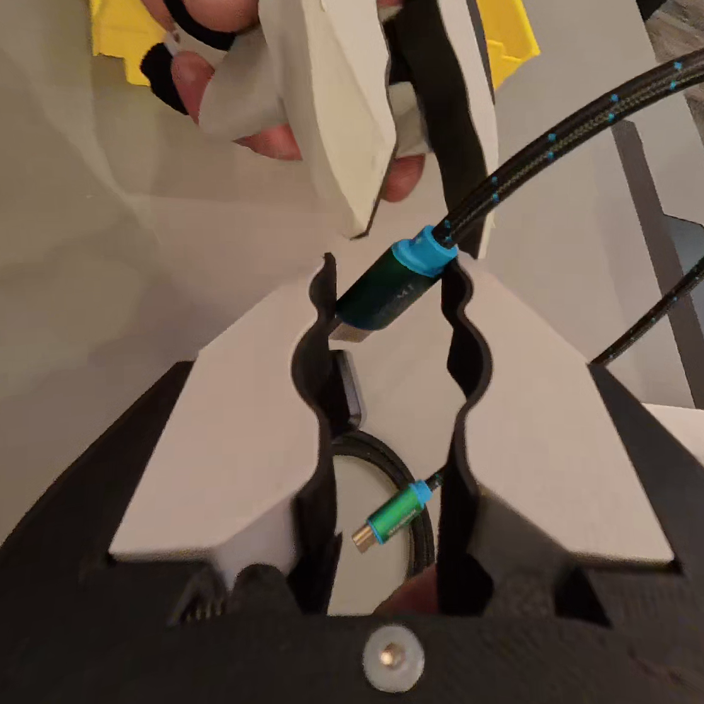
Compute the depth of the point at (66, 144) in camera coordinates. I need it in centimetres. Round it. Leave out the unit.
31

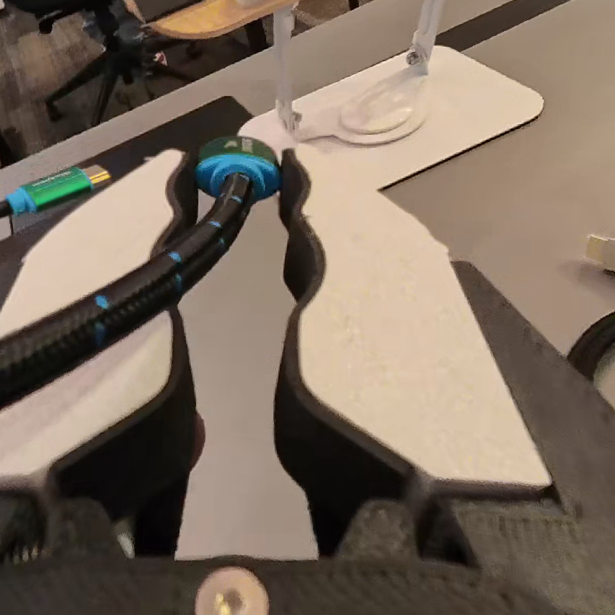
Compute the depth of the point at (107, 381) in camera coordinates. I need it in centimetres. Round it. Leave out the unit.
7

